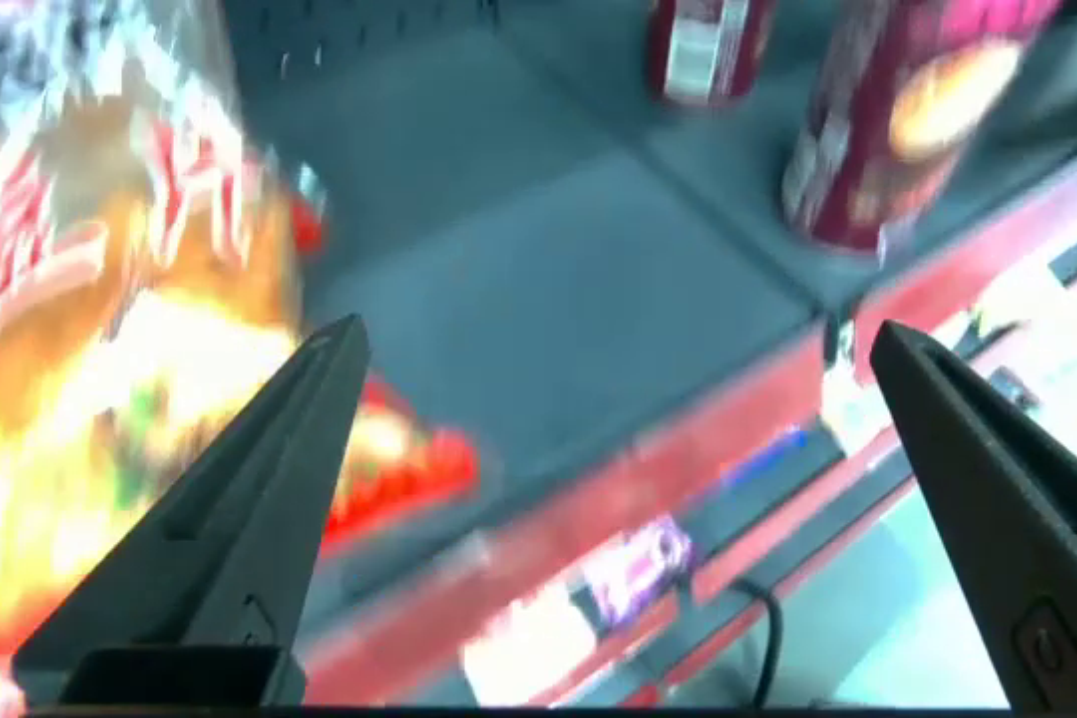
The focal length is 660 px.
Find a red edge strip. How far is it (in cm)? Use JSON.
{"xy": [369, 665], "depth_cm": 22.5}
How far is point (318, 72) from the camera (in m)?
0.38
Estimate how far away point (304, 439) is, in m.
0.10
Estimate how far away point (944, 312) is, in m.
0.33
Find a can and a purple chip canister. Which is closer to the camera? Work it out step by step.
Can: pixel (924, 56), depth: about 23.4 cm
Purple chip canister: pixel (637, 567), depth: about 62.3 cm
Compare the depths: 23.4 < 62.3
Closer: can
